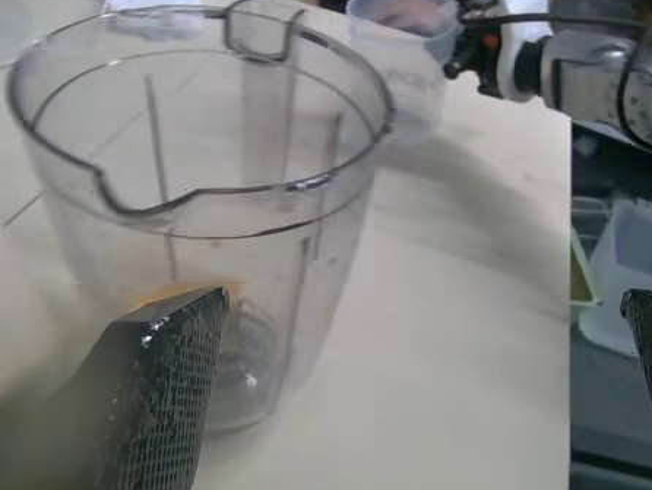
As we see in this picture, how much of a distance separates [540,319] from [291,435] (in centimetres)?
18.9

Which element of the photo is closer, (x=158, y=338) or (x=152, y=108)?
(x=158, y=338)

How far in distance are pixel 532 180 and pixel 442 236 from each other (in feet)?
0.43

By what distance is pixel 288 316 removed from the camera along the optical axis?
227 millimetres

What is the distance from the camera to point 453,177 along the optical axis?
0.49m

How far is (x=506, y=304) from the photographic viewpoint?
0.39 metres

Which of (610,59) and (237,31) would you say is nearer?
(237,31)

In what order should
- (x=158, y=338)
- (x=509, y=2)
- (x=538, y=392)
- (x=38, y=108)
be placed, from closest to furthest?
(x=158, y=338)
(x=38, y=108)
(x=538, y=392)
(x=509, y=2)

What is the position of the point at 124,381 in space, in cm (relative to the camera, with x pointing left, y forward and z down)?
(2.1, 6.3, 1.5)

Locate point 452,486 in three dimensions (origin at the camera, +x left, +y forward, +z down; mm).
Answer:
(-66, 292, 126)

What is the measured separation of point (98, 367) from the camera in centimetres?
6.7

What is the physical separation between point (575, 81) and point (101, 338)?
408mm

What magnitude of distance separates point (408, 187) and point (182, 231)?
32.4 cm

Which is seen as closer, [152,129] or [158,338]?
[158,338]

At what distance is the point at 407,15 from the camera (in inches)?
17.90

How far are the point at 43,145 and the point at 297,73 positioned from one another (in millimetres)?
118

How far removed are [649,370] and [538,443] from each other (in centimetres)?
25.7

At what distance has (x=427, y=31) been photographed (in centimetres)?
45.3

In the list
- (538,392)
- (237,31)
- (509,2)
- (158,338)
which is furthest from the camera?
(509,2)

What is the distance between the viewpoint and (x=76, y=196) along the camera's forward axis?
16.9cm

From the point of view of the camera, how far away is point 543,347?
14.43 inches

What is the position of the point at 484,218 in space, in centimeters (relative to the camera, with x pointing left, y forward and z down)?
(-12.7, 45.4, -2.1)

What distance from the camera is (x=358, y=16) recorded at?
0.44m
